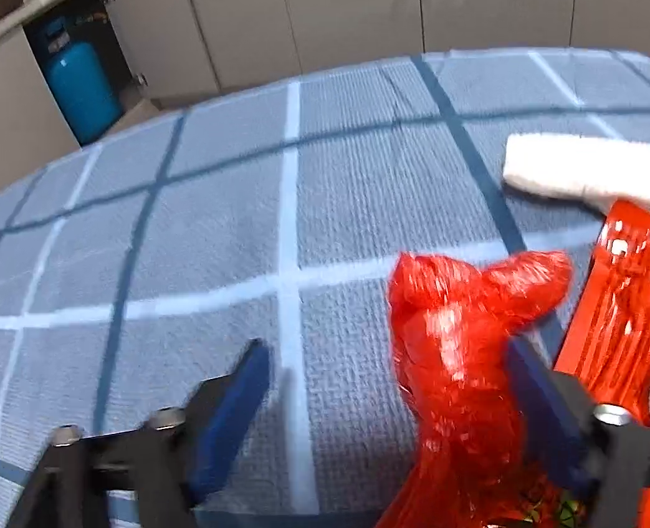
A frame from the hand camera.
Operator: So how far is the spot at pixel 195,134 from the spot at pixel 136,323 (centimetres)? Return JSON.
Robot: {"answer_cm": 16.7}
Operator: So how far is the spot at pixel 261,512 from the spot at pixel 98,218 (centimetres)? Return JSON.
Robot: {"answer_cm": 23.3}
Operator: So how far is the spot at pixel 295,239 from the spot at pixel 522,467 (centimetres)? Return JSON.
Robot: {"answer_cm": 14.0}
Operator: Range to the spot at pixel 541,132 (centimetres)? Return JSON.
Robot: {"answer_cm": 20.1}
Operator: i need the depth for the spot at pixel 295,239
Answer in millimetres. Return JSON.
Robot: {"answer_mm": 188}
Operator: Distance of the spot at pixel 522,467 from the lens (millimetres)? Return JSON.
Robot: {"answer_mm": 91}
